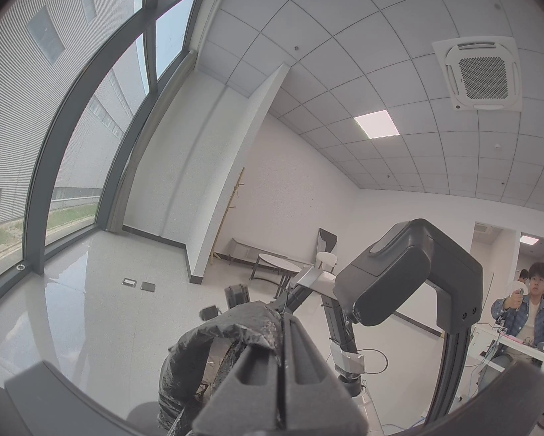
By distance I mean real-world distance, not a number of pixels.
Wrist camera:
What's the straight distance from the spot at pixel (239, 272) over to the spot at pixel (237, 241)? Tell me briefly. Roughly 0.53 metres.
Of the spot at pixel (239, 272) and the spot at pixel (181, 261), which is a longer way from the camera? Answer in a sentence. That would be the spot at pixel (239, 272).
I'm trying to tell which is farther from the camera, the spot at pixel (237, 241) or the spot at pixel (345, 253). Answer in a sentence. The spot at pixel (345, 253), it's more distant.
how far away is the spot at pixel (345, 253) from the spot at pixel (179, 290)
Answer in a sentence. The distance is about 4.20 metres.
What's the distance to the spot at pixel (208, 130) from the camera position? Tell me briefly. About 2.60 metres.
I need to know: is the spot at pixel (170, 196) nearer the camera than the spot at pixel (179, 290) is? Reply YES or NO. NO.
